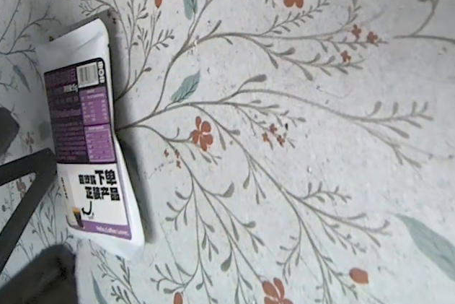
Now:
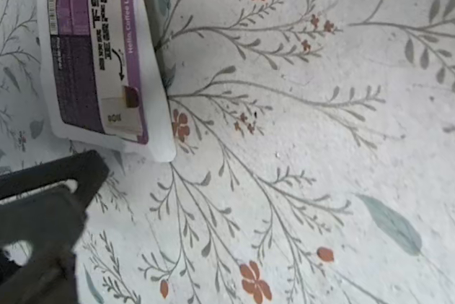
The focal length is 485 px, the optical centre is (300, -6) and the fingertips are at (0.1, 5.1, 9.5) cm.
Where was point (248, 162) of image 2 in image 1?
[276, 175]
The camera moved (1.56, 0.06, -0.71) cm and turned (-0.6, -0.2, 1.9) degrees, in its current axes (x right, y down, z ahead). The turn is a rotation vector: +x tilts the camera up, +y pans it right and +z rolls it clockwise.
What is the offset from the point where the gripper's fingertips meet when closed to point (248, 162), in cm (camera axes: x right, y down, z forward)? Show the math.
Same point in image 1: (276, 175)
Lens distortion: small
Corrected for the turn = (276, 175) rotated by (0.6, 0.2, -1.9) degrees = (284, 170)
Disparity in x = 284 − 248 = 36 px
Pixels from centre = 284 − 300 = -16 px
Depth = (focal length × move right − pixels from centre × move ahead) / disparity = (485 × 1.56 − (-16) × (-0.71)) / 36 = (756.6 − 11.36) / 36 = 745.24 / 36 = 20.7 cm
Right of the camera ≈ -2.2 cm
Down from the camera ≈ 6.6 cm
Offset = (right, down, depth) − fingertips = (-2.2, 6.6, 20.7) − (0.1, 5.1, 9.5) = (-2.3, 1.5, 11.2) cm
Between the fingers? no
